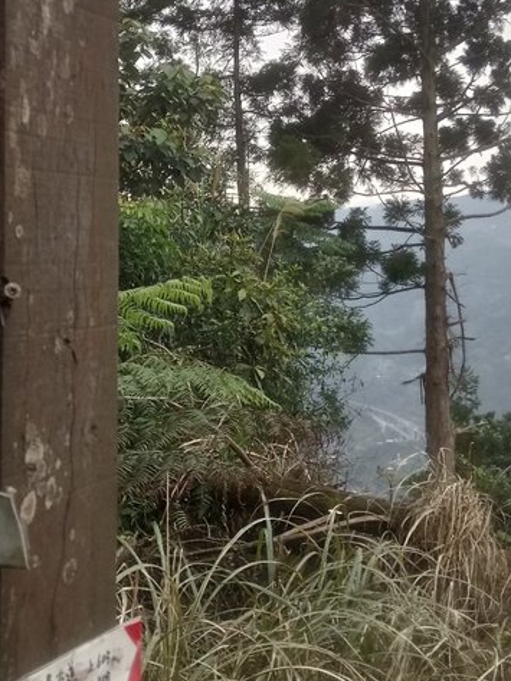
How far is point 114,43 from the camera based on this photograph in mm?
1669

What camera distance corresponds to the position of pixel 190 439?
5019 mm

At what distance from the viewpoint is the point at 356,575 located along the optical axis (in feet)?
13.6

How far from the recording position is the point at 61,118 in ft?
5.06

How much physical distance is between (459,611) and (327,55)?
13120 millimetres

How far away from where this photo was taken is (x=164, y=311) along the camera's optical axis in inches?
329

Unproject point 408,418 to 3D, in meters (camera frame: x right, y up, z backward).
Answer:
(2.34, -1.17, -18.59)

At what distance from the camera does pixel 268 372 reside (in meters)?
8.95

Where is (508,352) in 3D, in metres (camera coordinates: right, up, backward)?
(16.68, -0.69, -79.24)

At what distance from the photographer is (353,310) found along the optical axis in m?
14.9

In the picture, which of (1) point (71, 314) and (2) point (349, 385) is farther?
(2) point (349, 385)

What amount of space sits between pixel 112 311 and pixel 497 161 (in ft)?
49.8

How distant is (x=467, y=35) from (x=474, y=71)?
1.71 ft

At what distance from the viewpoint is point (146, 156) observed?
33.3 ft

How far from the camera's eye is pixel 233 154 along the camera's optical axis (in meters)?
15.8

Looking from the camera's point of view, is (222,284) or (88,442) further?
(222,284)

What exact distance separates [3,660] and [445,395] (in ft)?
45.9

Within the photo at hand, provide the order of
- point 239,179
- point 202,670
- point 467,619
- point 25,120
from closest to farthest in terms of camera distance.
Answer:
point 25,120 < point 202,670 < point 467,619 < point 239,179

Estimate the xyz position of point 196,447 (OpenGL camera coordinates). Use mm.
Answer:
(-241, -428, -4912)

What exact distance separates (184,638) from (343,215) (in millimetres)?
14122

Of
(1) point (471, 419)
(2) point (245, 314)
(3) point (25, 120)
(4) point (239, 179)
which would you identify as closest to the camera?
(3) point (25, 120)

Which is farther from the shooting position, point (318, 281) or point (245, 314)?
point (318, 281)

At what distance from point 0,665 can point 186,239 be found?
27.1ft
